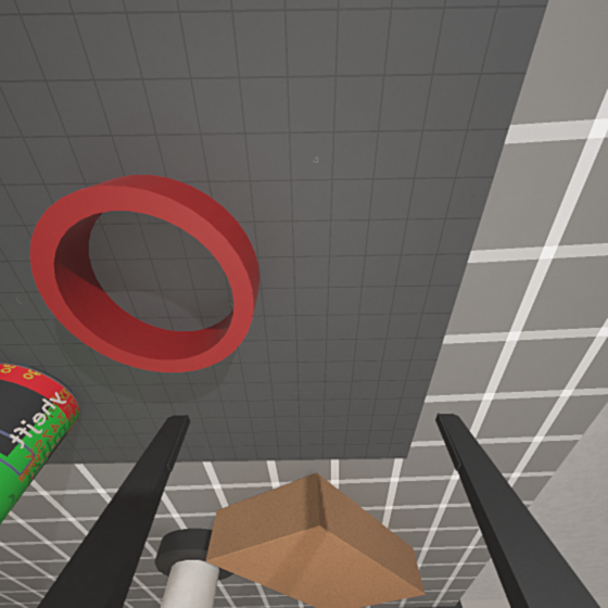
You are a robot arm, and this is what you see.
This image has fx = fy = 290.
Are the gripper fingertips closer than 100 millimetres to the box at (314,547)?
No
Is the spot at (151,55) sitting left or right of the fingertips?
Left
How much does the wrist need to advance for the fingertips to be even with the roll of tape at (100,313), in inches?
About 1.9 inches
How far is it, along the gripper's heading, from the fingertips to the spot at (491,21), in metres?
About 0.065 metres
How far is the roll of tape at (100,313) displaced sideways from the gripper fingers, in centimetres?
Left by 10.7 centimetres
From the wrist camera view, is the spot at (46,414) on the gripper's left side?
Yes
